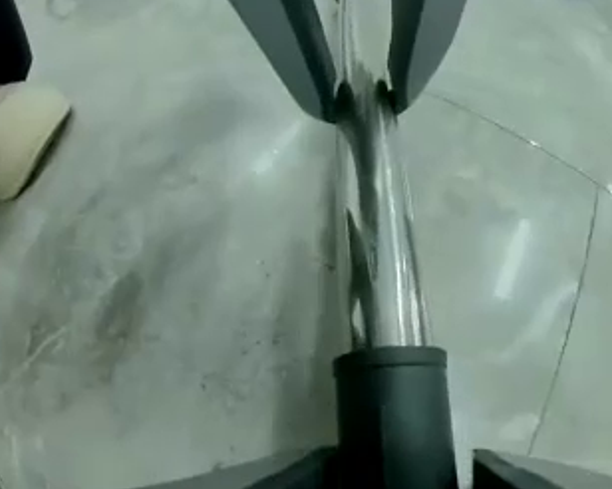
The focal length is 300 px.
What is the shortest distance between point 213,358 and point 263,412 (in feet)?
0.115

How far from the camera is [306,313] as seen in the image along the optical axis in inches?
5.67

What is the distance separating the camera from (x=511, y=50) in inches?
9.95

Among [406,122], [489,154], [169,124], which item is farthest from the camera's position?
[169,124]

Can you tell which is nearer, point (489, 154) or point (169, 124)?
point (489, 154)

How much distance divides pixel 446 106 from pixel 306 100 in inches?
5.13

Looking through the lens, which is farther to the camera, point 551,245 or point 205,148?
point 205,148

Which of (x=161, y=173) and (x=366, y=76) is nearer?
(x=366, y=76)

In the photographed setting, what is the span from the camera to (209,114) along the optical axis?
0.226 metres

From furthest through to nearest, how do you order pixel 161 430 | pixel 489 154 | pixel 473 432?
pixel 489 154, pixel 161 430, pixel 473 432

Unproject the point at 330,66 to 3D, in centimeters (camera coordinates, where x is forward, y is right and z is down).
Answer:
(13.6, 0.8, -8.3)

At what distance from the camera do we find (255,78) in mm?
243

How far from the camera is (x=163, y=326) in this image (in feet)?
0.497

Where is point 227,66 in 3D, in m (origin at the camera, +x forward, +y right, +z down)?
(0.259, -0.074, -0.153)

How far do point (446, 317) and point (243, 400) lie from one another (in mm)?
106

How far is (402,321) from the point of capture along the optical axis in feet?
0.311

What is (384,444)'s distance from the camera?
0.076 metres

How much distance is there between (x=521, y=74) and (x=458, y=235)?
0.216 m

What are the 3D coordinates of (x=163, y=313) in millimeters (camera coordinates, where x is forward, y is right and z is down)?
(155, -74, 33)

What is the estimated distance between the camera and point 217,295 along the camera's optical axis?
15.6 cm

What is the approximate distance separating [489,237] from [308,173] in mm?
114

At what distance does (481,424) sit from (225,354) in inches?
5.06

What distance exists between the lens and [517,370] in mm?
116
